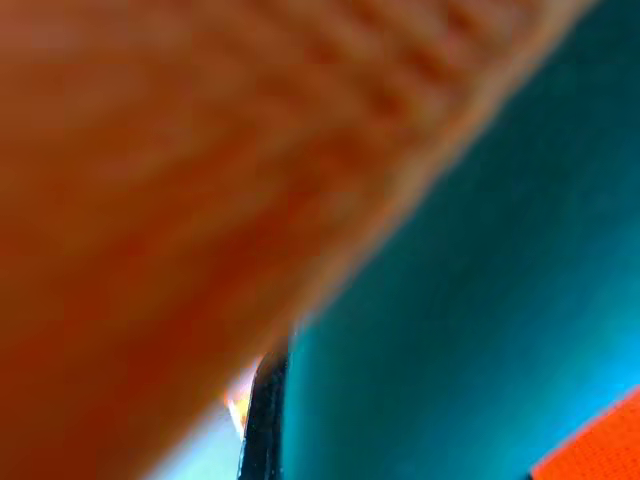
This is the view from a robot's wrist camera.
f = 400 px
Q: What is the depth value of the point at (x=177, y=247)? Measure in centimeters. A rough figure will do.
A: About 8 cm.
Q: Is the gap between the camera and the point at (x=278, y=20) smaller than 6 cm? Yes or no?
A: no
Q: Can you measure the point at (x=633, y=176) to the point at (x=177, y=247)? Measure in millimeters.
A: I get 90 mm.
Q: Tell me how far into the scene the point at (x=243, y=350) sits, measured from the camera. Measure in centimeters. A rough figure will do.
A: 8 cm from the camera.
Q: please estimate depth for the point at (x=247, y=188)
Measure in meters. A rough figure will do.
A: It's about 0.09 m away.
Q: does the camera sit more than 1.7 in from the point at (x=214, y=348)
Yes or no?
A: yes
